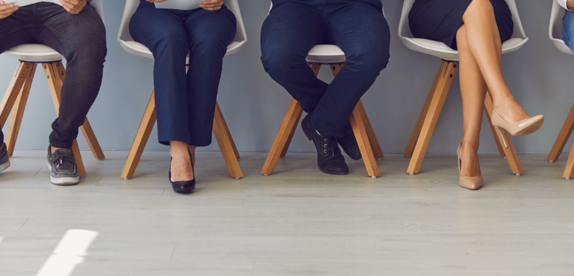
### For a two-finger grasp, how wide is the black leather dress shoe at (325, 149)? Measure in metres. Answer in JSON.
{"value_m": 0.09}

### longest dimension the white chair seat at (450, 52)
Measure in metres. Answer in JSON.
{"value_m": 0.46}

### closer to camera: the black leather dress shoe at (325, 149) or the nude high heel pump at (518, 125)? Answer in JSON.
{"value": "nude high heel pump"}

